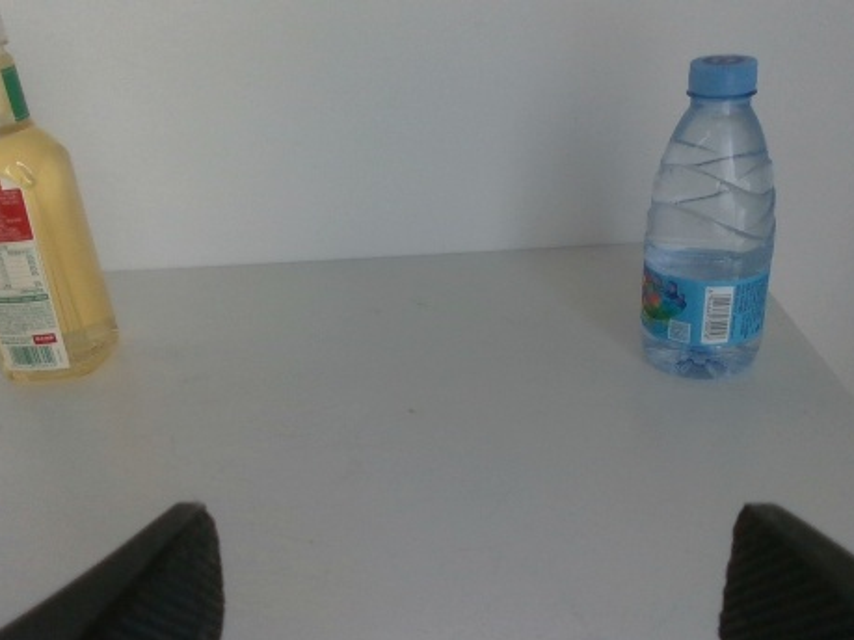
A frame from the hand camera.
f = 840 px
In which lateral direction, left or right, does the yellow-liquid bottle @ (8, 194) sit relative to the gripper? Answer: left
What's the remaining forward stroke to the yellow-liquid bottle @ (8, 194), in cm? Just the number. Answer: 34.2
